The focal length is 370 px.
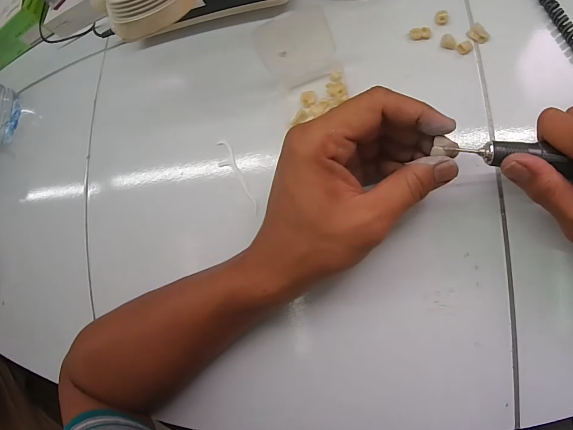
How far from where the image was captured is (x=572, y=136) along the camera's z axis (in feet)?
0.54

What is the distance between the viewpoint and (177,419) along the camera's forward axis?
32.3 cm

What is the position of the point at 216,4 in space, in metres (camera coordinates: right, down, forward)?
(-0.073, -0.175, 0.282)

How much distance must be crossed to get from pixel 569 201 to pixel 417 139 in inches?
4.02

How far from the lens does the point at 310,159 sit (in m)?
0.20

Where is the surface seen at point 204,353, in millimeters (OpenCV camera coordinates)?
(-69, 105, 268)

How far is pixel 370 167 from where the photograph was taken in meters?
0.24

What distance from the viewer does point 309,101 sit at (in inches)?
11.10

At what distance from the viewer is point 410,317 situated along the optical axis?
25.0cm

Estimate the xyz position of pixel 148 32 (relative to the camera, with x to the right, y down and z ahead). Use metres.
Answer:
(-0.095, -0.108, 0.204)

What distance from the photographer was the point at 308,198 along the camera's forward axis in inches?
7.93

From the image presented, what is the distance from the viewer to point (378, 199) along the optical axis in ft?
0.67

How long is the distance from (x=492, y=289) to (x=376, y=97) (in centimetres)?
16.2

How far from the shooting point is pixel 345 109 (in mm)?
195
